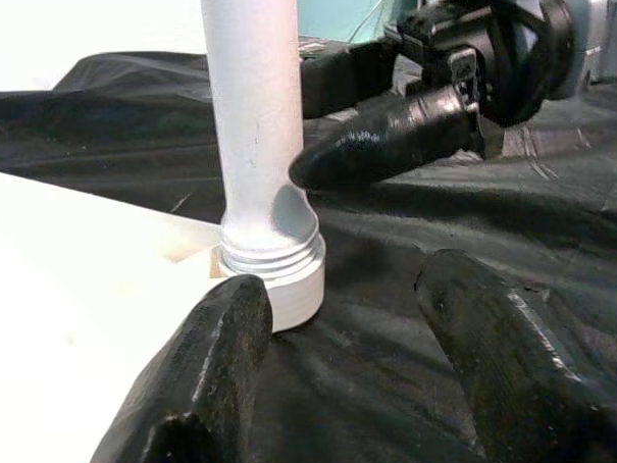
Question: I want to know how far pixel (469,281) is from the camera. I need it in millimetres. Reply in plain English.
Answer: Pixel (469,281) appears at a camera distance of 82 millimetres.

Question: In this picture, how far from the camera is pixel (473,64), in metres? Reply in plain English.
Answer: The range from the camera to pixel (473,64) is 0.165 metres.

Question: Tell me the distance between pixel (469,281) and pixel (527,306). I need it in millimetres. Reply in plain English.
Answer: From pixel (469,281) to pixel (527,306) it is 14 millimetres.

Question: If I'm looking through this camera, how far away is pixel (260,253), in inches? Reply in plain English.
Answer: From where the picture was taken, pixel (260,253) is about 8.0 inches away.

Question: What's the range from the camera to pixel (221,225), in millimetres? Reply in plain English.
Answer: The distance between the lens and pixel (221,225) is 216 millimetres.

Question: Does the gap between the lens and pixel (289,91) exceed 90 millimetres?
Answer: yes

